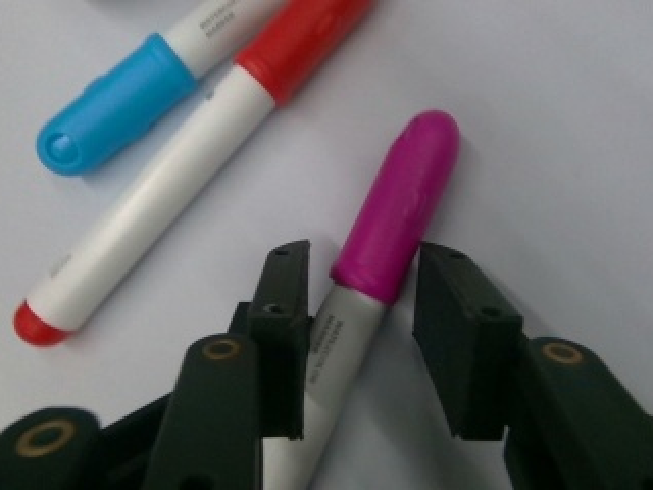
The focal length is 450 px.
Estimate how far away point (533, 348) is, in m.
0.066
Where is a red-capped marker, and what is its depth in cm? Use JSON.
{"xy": [300, 35], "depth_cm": 11.3}
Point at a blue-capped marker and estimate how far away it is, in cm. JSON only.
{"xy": [131, 94], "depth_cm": 11.9}
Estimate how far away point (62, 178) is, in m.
0.132
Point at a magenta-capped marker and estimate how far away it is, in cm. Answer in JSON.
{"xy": [370, 268], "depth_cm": 10.5}
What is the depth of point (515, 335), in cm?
6.8
